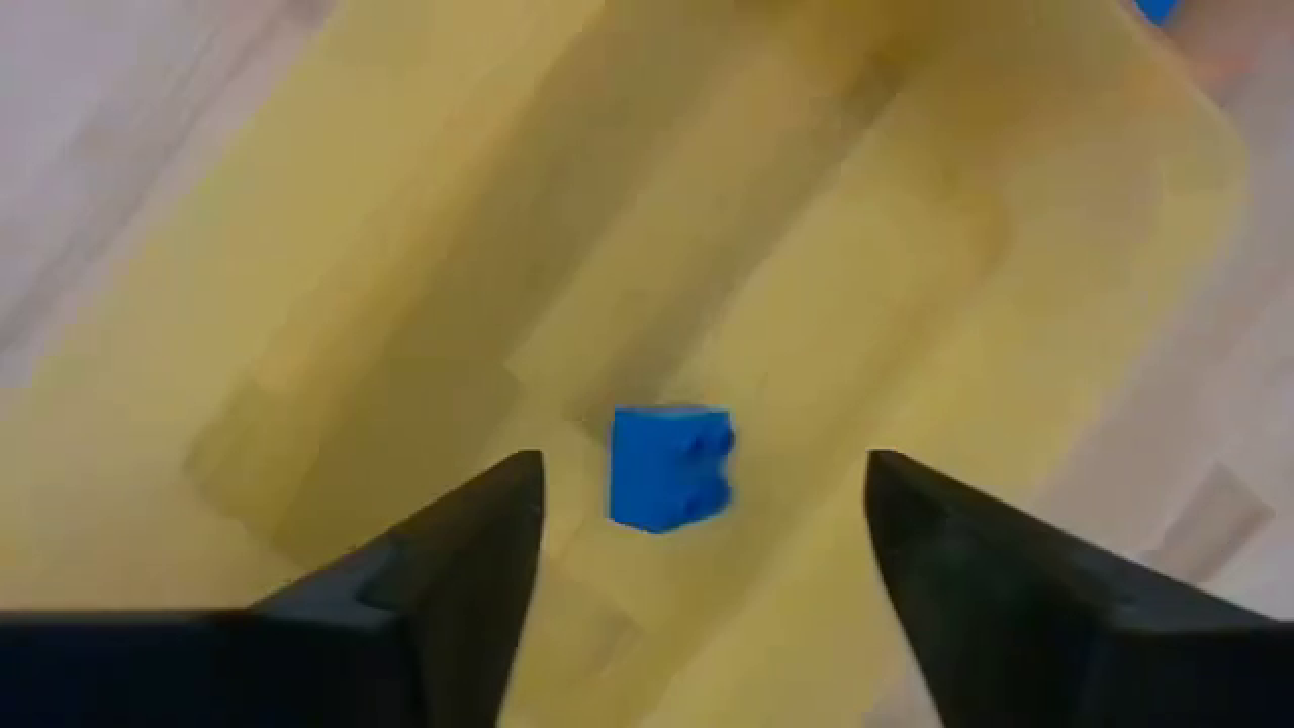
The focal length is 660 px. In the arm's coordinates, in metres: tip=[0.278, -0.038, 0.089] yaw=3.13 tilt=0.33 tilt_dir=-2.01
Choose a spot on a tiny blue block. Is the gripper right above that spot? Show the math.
Tiny blue block: pixel (668, 470)
Spot straight below the gripper: (650, 425)
Error right in the picture ≈ 0.004 m
Error up in the picture ≈ -0.012 m
Picture right, in the arm's axes = (cos(yaw), sin(yaw)) = (cos(3.13), sin(3.13)) = (-1.000, 0.012)
Picture up, in the arm's axes = (-sin(yaw), cos(yaw)) = (-0.012, -1.000)
Move = error right * picture right + error up * picture up = 0.004 * (-1.000, 0.012) + (-0.012) * (-0.012, -1.000) = (-0.004, 0.012) m
Goal = tip + move = (0.278, -0.038) + (-0.004, 0.012) = (0.274, -0.026) m
Distance to move = sqrt((-0.004)^2 + 0.012^2) = 0.013 m
Lined up (within 0.02 m)? 0.013 < 0.02, so yes
